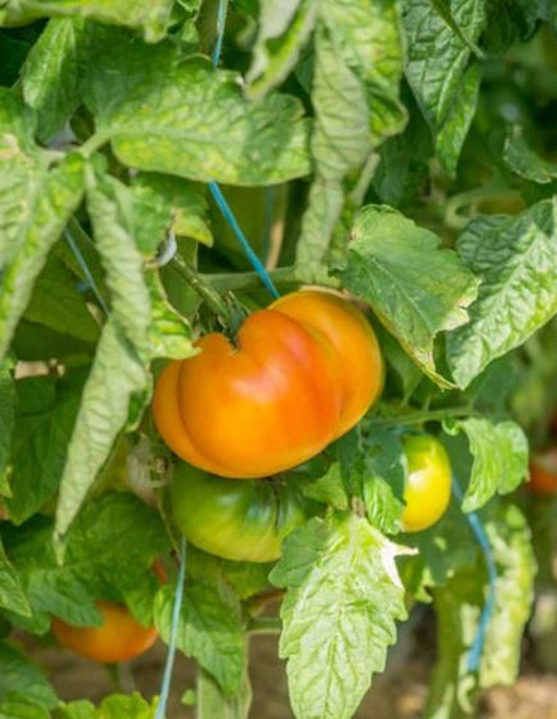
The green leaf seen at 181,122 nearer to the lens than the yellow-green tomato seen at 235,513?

Yep

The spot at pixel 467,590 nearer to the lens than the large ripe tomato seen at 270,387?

Nope

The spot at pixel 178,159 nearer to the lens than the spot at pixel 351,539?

Yep

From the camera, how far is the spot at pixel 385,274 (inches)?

33.8

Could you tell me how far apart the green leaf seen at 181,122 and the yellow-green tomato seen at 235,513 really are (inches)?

8.8

